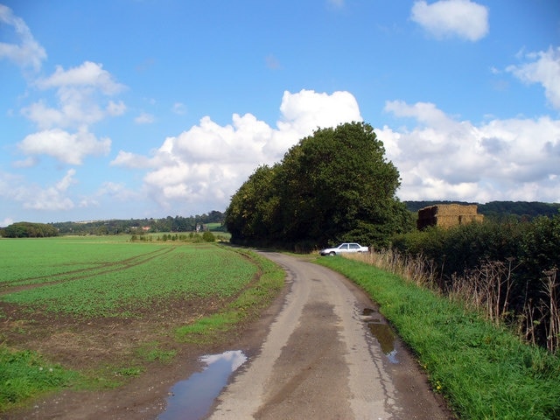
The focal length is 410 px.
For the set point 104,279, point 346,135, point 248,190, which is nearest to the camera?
point 104,279

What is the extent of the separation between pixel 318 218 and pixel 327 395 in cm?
4501

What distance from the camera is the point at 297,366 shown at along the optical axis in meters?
7.76

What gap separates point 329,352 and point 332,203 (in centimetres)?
3777

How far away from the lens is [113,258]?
1891 inches

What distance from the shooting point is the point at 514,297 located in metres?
11.5

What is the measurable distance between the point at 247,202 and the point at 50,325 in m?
67.1

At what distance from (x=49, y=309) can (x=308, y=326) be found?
30.3 ft

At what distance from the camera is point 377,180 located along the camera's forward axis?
4372 centimetres

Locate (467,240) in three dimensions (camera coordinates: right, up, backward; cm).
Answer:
(745, -120, -1647)

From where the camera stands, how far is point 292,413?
565 centimetres

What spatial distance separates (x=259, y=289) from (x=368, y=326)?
25.7 ft

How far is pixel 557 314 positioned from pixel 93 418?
27.9ft

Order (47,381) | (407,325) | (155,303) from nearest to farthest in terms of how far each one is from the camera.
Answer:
(47,381), (407,325), (155,303)

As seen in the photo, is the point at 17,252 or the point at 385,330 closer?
the point at 385,330

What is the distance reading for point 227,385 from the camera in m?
6.90

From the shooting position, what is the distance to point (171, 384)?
698 cm

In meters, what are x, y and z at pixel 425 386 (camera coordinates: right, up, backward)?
(2.39, -2.89, -6.80)

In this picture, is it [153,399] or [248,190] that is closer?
[153,399]

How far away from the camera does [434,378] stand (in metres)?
6.91

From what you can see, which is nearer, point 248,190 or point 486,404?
point 486,404

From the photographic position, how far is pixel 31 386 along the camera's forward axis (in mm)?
6383

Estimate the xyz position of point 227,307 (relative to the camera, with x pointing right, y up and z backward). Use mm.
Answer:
(-1761, -3300, -14031)
